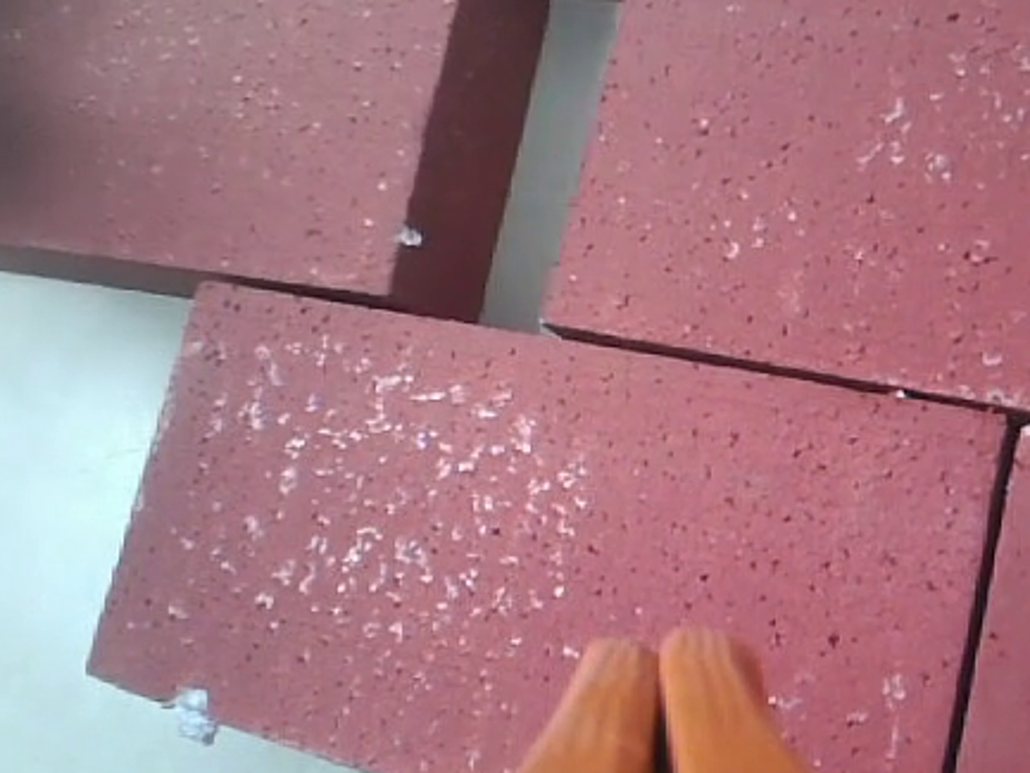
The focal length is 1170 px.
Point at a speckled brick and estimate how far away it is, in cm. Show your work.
Location: (396, 510)
Endpoints: (507, 771), (581, 346)
Apparent span = sqrt((581 - 507)**2 + (771 - 346)**2) = 431 px
Actual span ~ 10.8 cm
Distance from the camera = focal length * actual span / apparent span = 1170 * 10.8 / 431 = 29.3 cm
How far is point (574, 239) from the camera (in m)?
0.315
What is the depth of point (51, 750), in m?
0.406
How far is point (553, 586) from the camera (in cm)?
29.6
